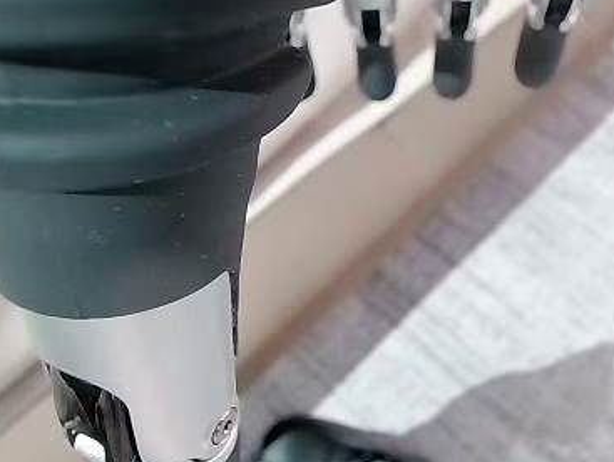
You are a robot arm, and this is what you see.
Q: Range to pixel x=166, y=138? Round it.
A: Approx. 5 centimetres.
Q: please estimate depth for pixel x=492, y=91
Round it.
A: Approx. 47 centimetres.
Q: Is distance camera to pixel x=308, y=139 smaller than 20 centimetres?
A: No.
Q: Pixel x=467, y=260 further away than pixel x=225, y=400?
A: Yes.
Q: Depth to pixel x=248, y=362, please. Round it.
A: Approx. 43 centimetres.
